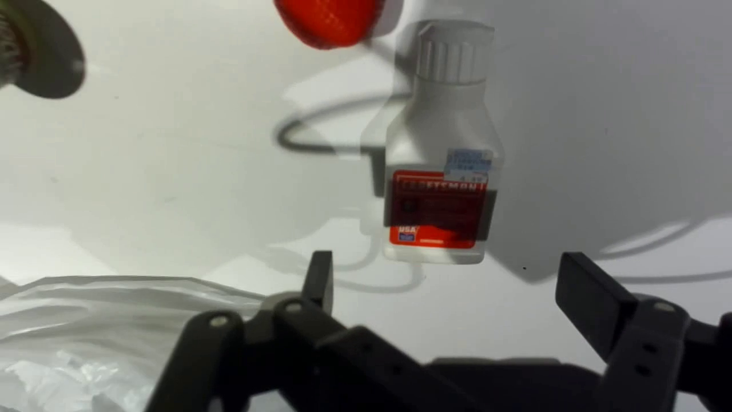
Need depth of pixel 241,192 from the camera. That's 251mm.
Guess how far the white bottle at pixel 443,138 is from the lens. It's about 193mm away.
Camera-to-pixel 198,96 range? 219mm, roughly.
Let me know the depth of pixel 636,208. Around 244mm.
